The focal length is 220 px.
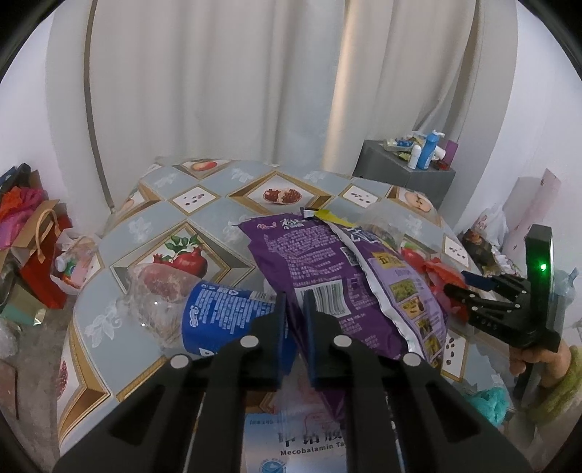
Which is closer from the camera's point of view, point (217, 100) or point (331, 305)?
point (331, 305)

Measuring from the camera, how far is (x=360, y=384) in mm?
56

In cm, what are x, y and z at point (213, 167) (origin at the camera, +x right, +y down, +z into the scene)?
(-16.1, -16.2, 42.8)

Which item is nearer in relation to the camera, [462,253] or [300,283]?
[300,283]

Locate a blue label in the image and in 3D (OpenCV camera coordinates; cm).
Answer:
(218,313), at (-4.8, 4.5, 13.8)

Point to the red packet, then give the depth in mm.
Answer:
[432,265], 257 mm

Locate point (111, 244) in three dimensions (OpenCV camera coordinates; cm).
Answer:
(-25.3, -0.2, 23.9)

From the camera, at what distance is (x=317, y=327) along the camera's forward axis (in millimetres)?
90

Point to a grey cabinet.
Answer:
(400, 171)

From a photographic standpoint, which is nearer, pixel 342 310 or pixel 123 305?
pixel 342 310

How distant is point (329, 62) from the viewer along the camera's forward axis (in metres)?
0.682

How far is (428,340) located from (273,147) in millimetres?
1049

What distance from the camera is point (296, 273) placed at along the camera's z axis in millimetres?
146

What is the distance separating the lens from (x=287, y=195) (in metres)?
0.372

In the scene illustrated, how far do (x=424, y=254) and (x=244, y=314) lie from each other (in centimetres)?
29.2

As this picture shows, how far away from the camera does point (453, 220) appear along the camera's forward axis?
1.130m

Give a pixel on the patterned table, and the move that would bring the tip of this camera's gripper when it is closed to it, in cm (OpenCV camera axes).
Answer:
[203, 214], offset (-12.9, -8.1, 18.2)

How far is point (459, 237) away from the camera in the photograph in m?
1.134

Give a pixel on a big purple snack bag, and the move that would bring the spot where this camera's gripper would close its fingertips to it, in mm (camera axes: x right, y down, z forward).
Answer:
(319,255), offset (21, -28, 31)

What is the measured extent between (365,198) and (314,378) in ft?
1.249

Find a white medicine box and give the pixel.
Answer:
[291,448]

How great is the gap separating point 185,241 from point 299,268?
188 mm

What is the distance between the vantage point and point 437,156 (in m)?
0.925
